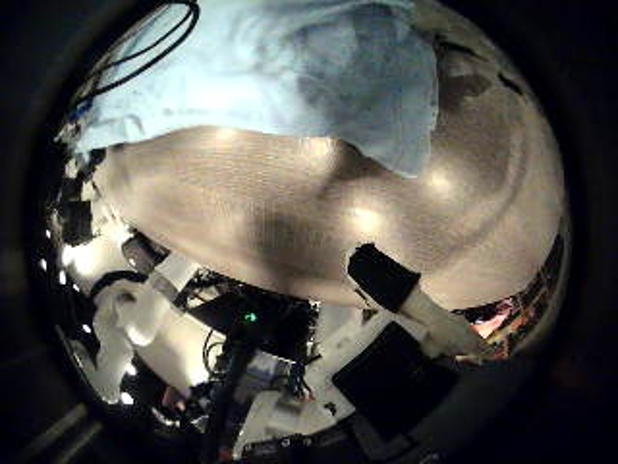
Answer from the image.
| point (304, 215) z distance from camera | 0.108 meters |
| camera range to point (242, 144) | 0.084 meters |
| point (325, 103) depth (from camera) | 0.061 meters |
